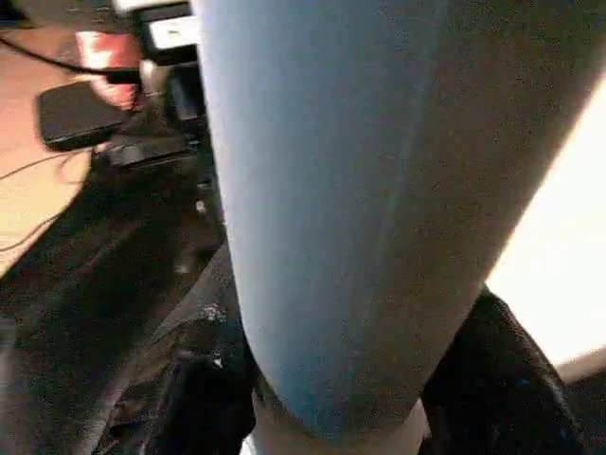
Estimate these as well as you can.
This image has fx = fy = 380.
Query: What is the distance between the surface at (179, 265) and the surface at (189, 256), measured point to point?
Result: 0.8 centimeters
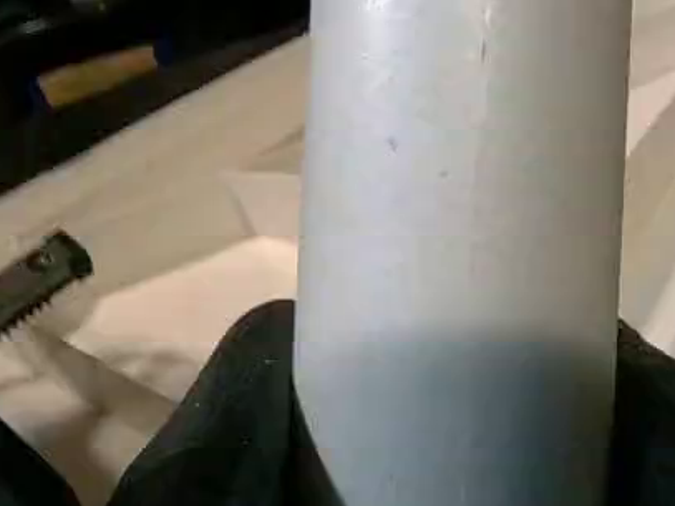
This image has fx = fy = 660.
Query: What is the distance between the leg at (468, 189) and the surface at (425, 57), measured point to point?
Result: 1.5 centimeters
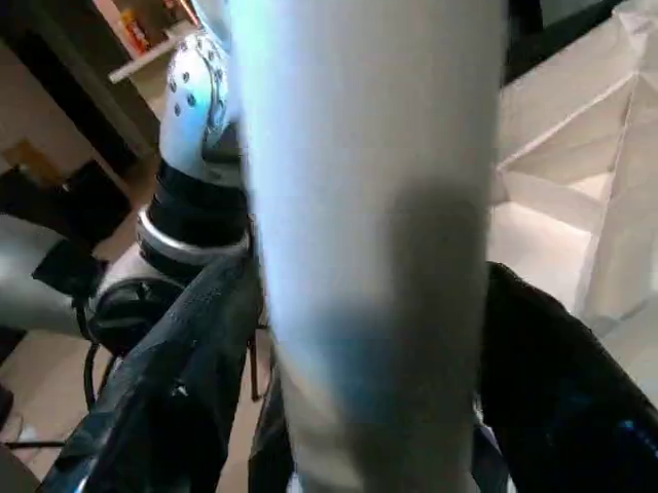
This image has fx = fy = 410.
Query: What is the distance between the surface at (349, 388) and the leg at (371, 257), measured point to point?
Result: 2.6 centimeters
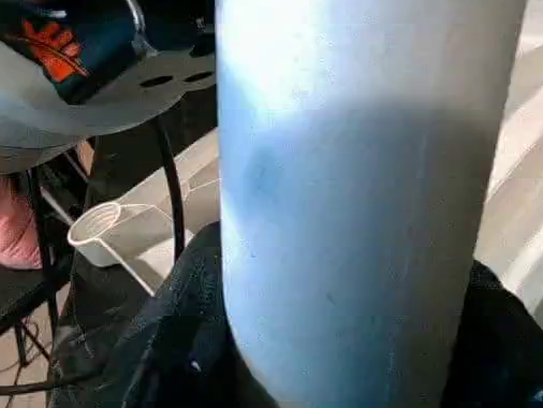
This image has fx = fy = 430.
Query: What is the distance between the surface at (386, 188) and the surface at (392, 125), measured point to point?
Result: 0.9 centimeters
